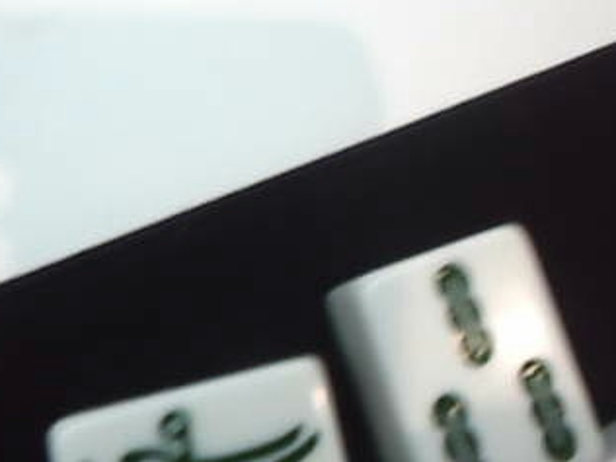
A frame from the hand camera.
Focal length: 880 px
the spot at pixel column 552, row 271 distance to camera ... 18.2 cm.
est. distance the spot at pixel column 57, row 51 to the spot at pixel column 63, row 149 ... 1.9 cm.
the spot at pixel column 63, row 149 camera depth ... 16.4 cm.
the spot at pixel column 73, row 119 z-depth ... 16.6 cm.
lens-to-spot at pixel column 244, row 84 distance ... 17.6 cm.
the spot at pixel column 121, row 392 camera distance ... 15.6 cm.
